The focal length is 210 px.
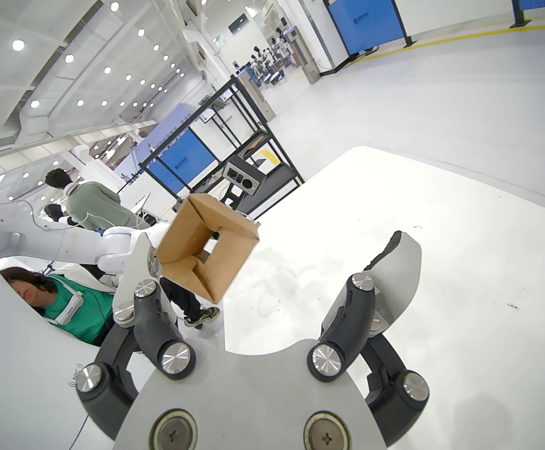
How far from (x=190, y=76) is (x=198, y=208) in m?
6.555

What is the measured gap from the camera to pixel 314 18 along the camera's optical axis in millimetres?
3215

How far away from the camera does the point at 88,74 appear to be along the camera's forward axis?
3.811 meters

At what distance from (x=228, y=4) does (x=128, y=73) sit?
9.536 feet

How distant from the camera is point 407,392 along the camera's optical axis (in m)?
0.060

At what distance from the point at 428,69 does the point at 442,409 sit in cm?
304.7

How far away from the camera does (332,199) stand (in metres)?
0.558

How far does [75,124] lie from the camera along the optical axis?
456.1 centimetres

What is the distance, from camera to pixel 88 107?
14.803 feet

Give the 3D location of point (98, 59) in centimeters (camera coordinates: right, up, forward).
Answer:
(-293.0, 322.6, 368.4)

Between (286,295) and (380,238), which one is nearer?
(380,238)

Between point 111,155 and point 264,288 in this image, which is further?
point 111,155

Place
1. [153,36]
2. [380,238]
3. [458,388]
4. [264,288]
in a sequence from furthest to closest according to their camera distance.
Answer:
[153,36] → [264,288] → [380,238] → [458,388]

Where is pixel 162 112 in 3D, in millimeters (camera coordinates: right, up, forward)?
(-2433, 3046, 5387)

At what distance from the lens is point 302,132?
2977 mm

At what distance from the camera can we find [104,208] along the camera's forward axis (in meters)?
1.953

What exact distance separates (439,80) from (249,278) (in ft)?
8.590

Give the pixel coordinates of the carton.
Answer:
(208,250)
